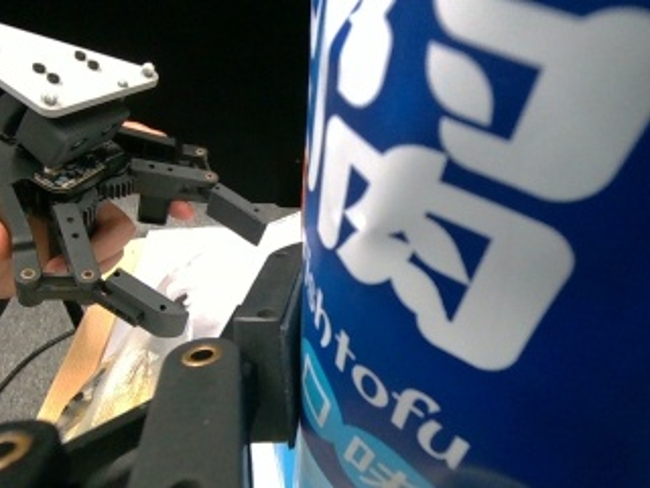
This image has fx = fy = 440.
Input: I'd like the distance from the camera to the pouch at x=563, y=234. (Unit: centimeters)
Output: 4.1
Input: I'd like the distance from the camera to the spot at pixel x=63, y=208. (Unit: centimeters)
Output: 22.5
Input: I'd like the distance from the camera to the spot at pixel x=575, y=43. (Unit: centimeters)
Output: 3.6
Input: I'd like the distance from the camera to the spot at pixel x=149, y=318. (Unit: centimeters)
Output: 21.5
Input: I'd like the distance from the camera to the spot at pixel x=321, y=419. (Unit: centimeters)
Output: 7.8
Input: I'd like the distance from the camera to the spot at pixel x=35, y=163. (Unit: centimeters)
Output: 22.8
